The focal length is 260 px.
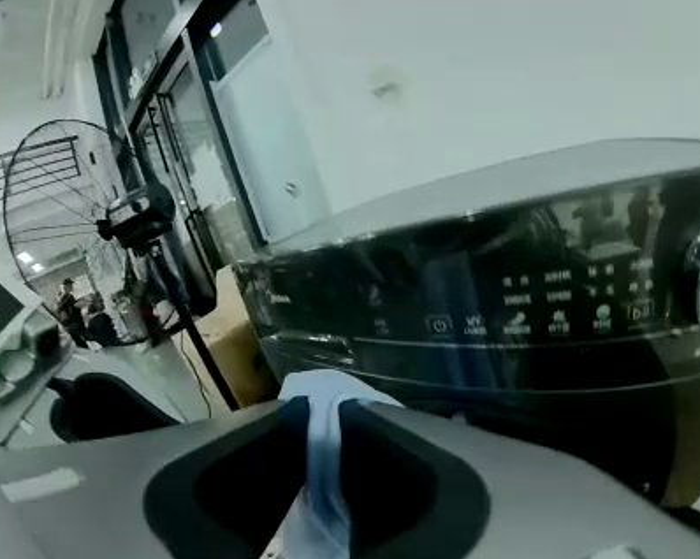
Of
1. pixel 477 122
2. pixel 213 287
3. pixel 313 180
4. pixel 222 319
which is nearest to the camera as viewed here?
pixel 477 122

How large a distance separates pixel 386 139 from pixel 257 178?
3.685 feet

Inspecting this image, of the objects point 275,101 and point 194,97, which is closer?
point 275,101

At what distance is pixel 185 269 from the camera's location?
2.580 meters

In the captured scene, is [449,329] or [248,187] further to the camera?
[248,187]

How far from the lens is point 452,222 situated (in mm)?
159

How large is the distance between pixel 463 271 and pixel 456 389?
10.3 centimetres

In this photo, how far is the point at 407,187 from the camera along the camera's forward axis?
895 mm

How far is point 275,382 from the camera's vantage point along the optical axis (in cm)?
129.7

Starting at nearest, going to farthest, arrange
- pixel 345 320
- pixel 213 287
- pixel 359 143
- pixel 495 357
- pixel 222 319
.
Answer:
pixel 495 357 → pixel 345 320 → pixel 359 143 → pixel 222 319 → pixel 213 287

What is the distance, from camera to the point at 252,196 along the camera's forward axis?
5.766 ft

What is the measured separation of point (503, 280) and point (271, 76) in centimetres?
171.0

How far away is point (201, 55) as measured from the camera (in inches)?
54.56

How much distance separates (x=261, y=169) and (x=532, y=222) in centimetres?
177.3

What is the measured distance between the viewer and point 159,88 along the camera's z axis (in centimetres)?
170.8

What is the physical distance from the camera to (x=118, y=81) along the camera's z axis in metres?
1.993

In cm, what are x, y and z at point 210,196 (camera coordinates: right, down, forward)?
(-116.7, -70.2, 197.9)

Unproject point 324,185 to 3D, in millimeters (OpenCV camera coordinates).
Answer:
(-103, -390, 1053)

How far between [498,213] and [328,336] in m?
0.191

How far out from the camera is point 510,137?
66.5cm

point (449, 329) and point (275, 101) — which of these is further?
point (275, 101)

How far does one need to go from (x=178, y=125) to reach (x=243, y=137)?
93.2 cm

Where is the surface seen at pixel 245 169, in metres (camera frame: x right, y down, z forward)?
(-0.727, -0.774, 1.683)
